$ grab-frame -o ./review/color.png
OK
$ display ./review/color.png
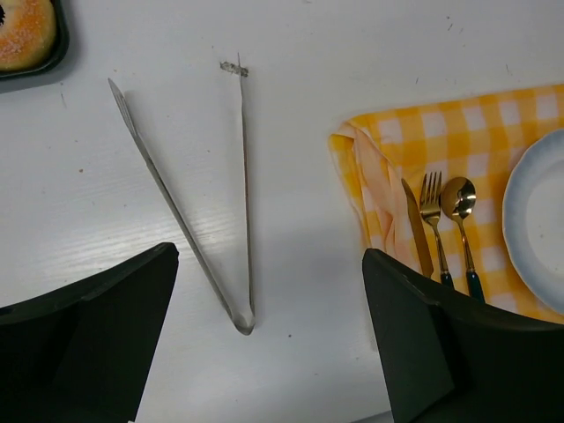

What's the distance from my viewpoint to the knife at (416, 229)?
36.5 cm from the camera.

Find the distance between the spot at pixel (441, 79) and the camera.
It's 39.0 cm away.

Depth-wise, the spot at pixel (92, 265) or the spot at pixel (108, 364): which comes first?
The spot at pixel (108, 364) is closer to the camera.

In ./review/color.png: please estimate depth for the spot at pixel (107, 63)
34.9 cm or so.

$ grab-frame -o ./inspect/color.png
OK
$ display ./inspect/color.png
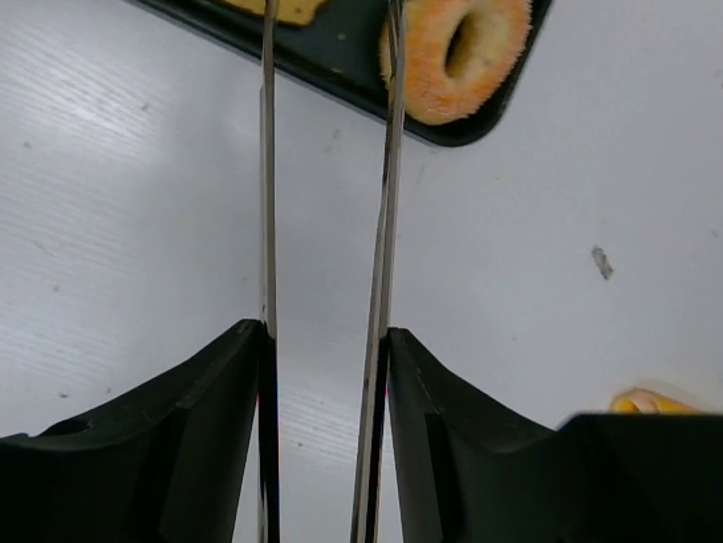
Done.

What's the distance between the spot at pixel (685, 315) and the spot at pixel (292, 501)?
Around 36.4 cm, point to point.

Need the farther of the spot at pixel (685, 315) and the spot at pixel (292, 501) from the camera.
Probably the spot at pixel (685, 315).

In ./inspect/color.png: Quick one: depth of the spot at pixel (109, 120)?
Roughly 28.1 cm.

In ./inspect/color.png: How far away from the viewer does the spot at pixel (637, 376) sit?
45.7 cm or so.

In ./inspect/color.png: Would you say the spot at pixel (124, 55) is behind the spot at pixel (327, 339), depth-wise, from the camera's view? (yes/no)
no

